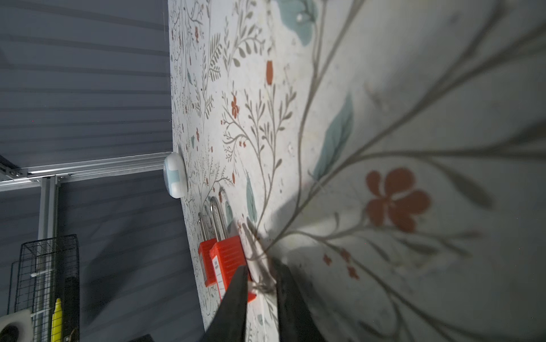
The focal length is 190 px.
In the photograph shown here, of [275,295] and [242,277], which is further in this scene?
[275,295]

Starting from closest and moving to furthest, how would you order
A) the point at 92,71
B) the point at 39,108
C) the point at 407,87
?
the point at 407,87, the point at 92,71, the point at 39,108

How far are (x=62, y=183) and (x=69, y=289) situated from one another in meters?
0.369

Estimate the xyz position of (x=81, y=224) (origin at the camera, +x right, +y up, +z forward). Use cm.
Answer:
(-57.9, -17.2, 60.9)

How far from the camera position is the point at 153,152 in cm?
74.0

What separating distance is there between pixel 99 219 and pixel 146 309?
31.0 cm

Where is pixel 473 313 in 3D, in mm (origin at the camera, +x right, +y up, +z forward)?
(41, -27, 37)

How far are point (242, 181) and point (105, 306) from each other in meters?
0.707

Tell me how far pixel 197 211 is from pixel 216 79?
10.60 inches

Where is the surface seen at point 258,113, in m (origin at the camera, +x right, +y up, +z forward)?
(-0.003, 0.027, 0.102)

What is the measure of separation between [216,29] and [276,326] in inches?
7.59

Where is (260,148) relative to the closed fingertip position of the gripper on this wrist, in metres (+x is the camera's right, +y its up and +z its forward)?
(0.000, 0.060, 0.011)

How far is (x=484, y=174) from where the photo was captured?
1.32 inches

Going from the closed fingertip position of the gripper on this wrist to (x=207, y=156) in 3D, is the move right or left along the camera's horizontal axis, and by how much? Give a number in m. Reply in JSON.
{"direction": "left", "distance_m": 0.065}

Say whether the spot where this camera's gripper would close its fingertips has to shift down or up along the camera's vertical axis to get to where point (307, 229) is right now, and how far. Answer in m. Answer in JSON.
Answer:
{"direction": "up", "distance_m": 0.026}

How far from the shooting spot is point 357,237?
5.8 cm

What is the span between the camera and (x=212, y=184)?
220 mm

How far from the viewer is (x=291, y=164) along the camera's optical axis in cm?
8.3

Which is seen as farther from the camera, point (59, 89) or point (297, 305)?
point (59, 89)

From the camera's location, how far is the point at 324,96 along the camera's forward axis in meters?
0.062

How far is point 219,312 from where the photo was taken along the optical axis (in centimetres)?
6.6

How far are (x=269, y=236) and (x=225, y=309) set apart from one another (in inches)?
1.89

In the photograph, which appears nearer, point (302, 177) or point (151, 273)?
point (302, 177)

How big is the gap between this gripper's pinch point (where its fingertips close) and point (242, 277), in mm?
15

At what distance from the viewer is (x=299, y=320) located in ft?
0.223

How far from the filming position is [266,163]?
102 millimetres

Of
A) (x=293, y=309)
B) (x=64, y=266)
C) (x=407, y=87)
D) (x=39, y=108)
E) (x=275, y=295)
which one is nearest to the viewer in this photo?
(x=407, y=87)
